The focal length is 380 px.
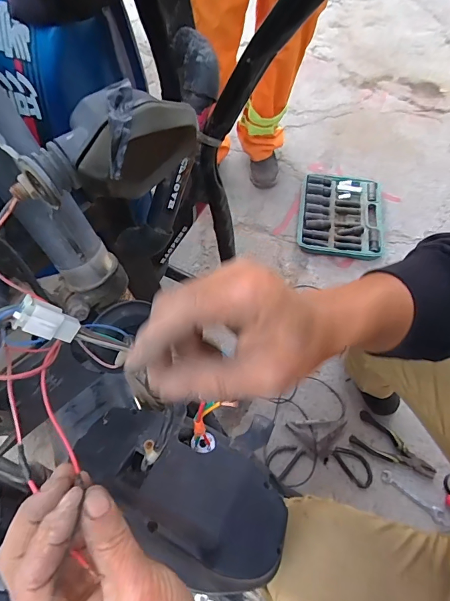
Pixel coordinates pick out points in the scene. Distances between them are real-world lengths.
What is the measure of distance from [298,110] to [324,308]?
1.424m

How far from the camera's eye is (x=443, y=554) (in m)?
0.422

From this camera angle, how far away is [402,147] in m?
1.369

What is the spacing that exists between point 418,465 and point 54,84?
96.0 centimetres

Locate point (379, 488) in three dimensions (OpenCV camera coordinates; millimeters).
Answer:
(339, 412, 836)

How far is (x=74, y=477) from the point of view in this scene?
236 mm

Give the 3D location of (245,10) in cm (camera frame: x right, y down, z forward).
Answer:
(4.7, -67.7, 91.1)

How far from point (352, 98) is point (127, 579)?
5.602 feet

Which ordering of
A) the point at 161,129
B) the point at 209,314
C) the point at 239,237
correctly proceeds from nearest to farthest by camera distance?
1. the point at 209,314
2. the point at 161,129
3. the point at 239,237

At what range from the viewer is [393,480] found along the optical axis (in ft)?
2.750

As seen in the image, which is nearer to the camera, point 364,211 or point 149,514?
point 149,514

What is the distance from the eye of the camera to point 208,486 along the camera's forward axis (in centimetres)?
33.3

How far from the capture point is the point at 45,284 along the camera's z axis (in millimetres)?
364

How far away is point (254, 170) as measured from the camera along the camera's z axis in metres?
1.267

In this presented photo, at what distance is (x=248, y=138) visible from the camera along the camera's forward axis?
4.128 feet

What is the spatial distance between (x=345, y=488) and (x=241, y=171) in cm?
102.4

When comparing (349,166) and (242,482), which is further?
(349,166)

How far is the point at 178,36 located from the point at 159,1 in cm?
3.8

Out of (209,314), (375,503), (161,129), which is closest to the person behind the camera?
(209,314)

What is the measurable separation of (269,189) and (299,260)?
11.43 inches

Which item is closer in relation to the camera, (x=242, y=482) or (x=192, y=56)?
(x=242, y=482)

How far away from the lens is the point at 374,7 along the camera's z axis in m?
1.780

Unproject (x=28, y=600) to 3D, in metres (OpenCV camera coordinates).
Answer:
(-0.096, 0.147, 0.185)
